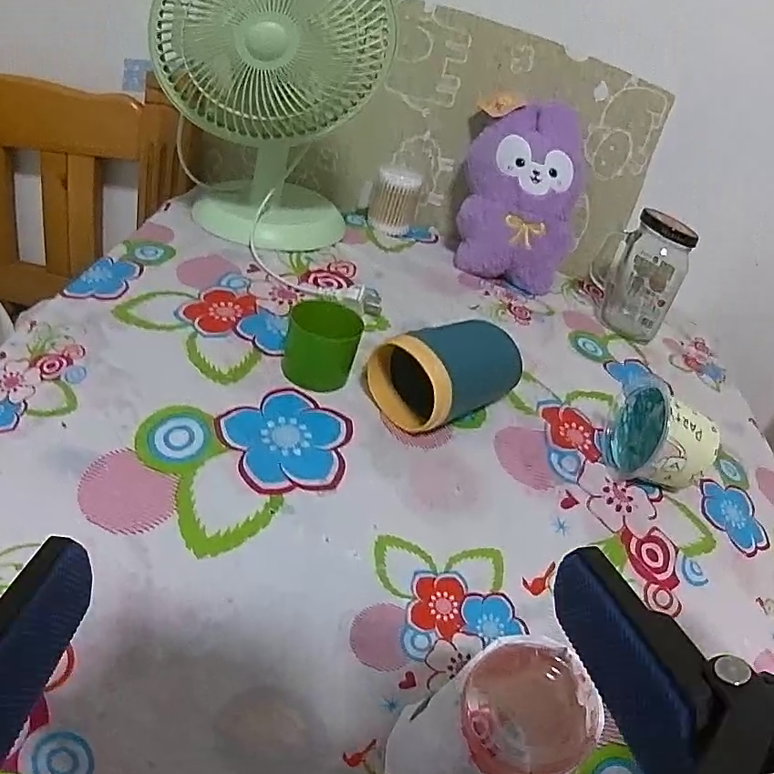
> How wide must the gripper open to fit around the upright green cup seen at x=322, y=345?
About 4.8 cm
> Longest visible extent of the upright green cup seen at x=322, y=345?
About 7.0 cm
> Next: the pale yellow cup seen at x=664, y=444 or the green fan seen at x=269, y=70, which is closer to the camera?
The pale yellow cup
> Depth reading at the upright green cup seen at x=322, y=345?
About 37.2 cm
